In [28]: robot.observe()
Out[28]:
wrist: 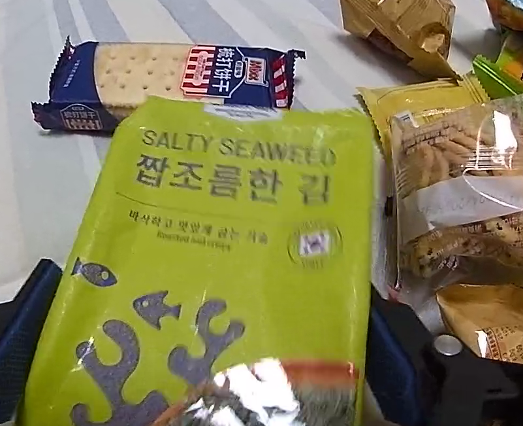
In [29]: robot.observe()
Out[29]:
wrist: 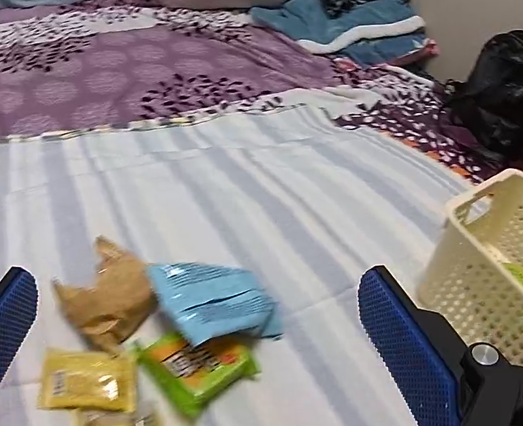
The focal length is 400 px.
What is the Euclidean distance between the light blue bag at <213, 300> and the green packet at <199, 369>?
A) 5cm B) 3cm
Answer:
A
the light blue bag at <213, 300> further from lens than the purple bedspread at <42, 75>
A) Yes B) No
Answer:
B
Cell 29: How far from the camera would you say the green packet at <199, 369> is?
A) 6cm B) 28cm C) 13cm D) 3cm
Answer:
B
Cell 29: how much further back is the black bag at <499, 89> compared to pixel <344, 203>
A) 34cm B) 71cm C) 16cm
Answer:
A
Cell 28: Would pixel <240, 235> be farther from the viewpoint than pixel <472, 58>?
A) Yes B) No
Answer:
B
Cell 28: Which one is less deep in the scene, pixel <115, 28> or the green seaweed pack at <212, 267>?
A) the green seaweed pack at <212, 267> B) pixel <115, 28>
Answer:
A
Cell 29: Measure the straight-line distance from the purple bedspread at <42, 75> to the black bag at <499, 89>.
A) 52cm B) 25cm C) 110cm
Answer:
C
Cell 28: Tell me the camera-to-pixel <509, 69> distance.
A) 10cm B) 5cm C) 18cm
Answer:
C
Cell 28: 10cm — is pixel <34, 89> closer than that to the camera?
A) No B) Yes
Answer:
A
